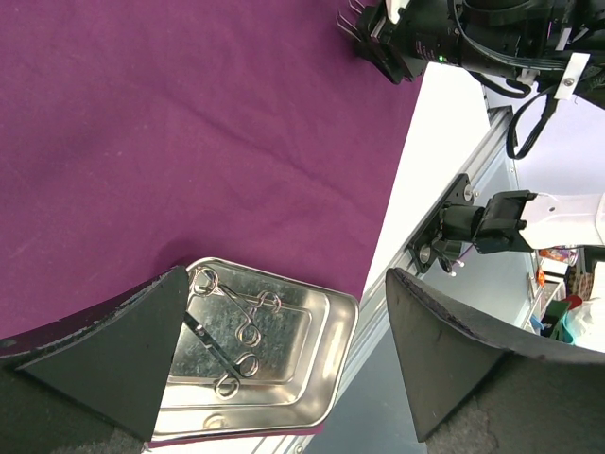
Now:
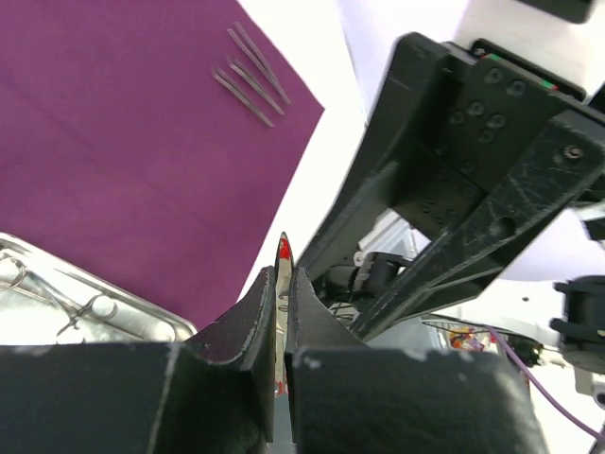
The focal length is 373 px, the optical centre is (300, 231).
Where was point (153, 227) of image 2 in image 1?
[303, 208]
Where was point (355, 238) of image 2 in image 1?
moved
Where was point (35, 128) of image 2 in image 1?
[197, 135]
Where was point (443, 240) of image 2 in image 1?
moved
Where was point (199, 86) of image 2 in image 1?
[325, 41]
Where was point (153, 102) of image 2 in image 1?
[287, 74]
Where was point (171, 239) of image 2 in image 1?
[318, 216]
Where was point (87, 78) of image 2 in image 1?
[229, 66]
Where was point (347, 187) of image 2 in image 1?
moved
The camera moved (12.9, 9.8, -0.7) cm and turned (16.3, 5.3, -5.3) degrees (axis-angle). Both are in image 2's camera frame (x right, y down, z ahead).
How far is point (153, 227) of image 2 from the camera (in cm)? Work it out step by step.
In image 1: (303, 208)
Lens distortion: small
Corrected for the turn = (303, 208) rotated by (-16.3, -5.3, 5.3) degrees = (265, 314)
Shift in x = 265 - 153 = 112 px
Pixels from centre = 265 - 300 = -35 px
Depth = (focal length * move right - pixels from centre * move ahead) / shift = (373 * 12.9 - (-35) * (-0.7)) / 112 = (4811.7 - 24.5) / 112 = 4787.2 / 112 = 42.7 cm
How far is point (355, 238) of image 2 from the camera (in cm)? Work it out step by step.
In image 1: it moved, so can't triangulate
Depth by eye: about 20.1 cm
